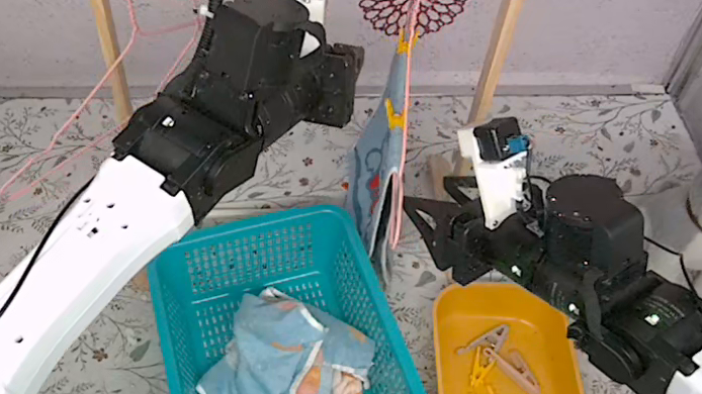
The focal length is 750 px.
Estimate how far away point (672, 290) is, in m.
0.568
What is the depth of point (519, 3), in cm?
76.2
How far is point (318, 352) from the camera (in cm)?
86.9
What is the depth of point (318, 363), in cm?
86.4
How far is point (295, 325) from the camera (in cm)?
82.2
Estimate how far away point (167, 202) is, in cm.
49.6
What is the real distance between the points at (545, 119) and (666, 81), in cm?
23.9
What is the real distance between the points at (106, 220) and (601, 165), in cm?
88.7
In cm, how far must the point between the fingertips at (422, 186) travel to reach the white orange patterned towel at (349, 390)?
29.1
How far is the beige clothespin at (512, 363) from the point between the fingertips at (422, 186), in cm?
31.4
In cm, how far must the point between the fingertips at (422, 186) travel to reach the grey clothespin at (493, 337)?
30.7
